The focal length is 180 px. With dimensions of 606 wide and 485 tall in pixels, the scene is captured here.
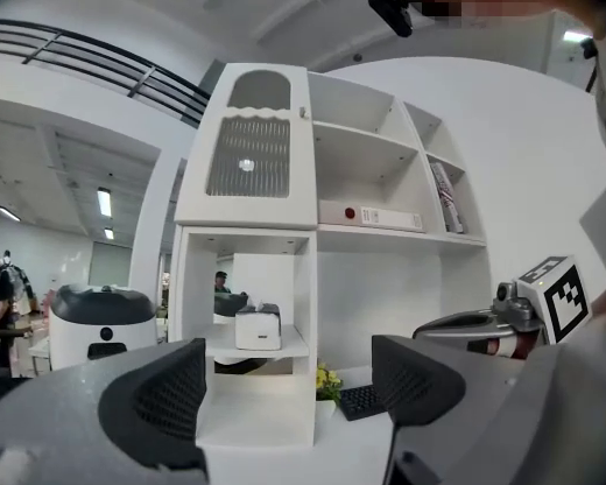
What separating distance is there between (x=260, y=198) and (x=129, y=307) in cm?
73.7

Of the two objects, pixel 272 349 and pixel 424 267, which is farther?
pixel 424 267

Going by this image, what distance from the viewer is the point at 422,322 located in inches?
28.79

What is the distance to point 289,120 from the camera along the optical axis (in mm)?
425

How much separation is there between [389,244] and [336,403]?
473 mm

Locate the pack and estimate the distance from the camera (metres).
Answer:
(258, 328), 0.300 metres

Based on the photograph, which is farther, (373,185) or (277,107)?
(373,185)

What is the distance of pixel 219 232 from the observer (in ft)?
1.10

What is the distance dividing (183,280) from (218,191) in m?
0.20

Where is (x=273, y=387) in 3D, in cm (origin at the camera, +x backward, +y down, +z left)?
(-43.3, 44.6, 8.4)

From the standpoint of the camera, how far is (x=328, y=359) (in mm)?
969

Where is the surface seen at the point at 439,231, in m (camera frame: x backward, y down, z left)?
(-0.459, -0.038, -0.407)

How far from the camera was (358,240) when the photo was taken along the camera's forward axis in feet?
1.52

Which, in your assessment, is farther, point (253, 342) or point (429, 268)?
point (429, 268)

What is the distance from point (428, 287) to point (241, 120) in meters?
1.00

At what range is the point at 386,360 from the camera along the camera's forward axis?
2.70 inches

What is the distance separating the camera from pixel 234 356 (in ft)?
0.90

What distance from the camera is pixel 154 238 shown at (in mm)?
1247
